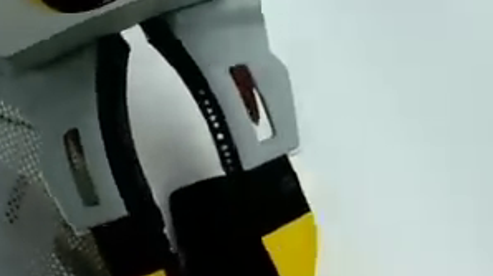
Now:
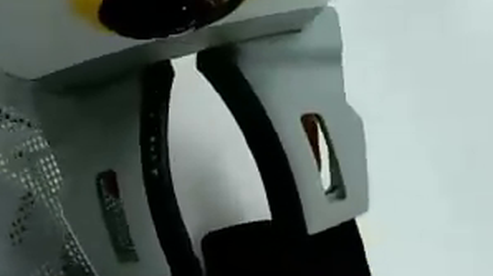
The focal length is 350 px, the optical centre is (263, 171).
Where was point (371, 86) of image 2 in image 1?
[335, 51]
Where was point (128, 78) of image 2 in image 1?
[85, 51]
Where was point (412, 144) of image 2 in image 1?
[374, 101]
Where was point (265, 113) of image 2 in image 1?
[198, 68]
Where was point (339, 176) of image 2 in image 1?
[270, 117]
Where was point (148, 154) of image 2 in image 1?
[105, 112]
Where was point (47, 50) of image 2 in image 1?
[12, 25]
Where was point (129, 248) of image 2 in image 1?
[93, 195]
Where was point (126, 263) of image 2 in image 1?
[90, 207]
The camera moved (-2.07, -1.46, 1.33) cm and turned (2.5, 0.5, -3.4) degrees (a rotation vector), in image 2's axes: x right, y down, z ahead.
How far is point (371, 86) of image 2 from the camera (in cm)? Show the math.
Match in image 1: (335, 51)
Lens distortion: too large to triangulate
Depth by eye ~ 23.5 cm
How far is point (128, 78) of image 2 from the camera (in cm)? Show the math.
Match in image 1: (85, 51)
Lens distortion: too large to triangulate
Depth by eye ~ 8.9 cm
